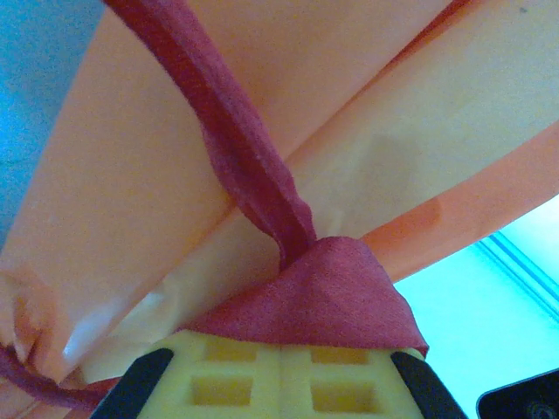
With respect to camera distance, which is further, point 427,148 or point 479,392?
point 479,392

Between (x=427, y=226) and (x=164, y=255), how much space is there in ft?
0.267

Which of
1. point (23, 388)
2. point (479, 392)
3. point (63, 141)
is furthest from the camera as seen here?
point (479, 392)

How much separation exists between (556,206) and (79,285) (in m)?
0.583

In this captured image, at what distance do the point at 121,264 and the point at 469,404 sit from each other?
673 millimetres

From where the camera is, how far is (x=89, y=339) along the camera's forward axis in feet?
0.235

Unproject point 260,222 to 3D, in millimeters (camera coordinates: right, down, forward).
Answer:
(-3, 3, 65)

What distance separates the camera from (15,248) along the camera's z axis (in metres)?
0.062

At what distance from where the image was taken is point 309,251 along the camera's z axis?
0.070m

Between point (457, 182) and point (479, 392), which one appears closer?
point (457, 182)

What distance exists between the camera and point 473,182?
111mm

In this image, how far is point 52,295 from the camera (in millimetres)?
67

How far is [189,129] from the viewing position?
0.187 ft

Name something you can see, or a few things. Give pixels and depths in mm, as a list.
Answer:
- ribbon (323, 297): 64 mm
- paper (130, 175): 59 mm

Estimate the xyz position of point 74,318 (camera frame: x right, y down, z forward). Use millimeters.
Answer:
(-42, 23, 69)

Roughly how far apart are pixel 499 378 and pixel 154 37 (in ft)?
2.334

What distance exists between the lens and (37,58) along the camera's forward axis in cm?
6.9

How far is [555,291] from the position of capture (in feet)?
1.868
